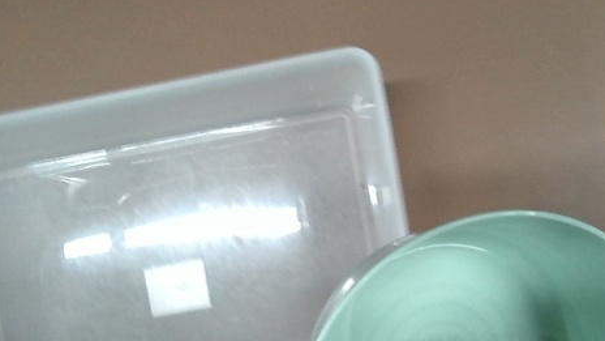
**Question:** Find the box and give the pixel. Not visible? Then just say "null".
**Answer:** (x=174, y=98)

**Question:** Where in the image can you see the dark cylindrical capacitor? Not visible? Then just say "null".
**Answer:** null

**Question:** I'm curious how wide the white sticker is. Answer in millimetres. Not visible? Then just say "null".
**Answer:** 44mm

